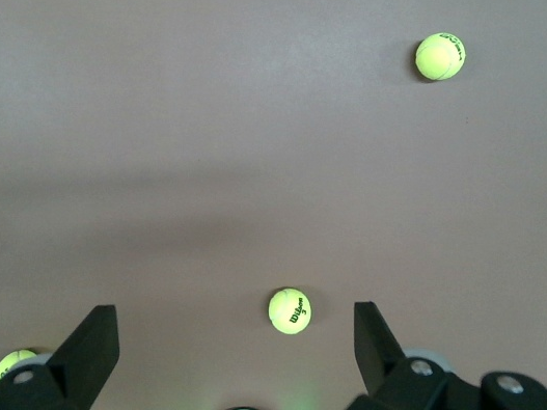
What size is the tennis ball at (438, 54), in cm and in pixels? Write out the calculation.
Real size ≈ 6.4 cm
Edge pixels: (424, 40), (456, 72)
Size in pixels = √((456 − 424)² + (72 − 40)²) = 45 px
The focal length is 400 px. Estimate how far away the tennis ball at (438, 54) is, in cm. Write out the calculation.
Depth = focal length × real size / size in pixels = 400 × 6.4 / 45 = 56.9 cm
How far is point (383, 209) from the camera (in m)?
0.656
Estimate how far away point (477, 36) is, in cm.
61.5
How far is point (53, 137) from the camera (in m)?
0.640
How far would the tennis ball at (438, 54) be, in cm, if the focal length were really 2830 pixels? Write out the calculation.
Depth = focal length × real size / size in pixels = 2830 × 6.4 / 45 = 402.5 cm
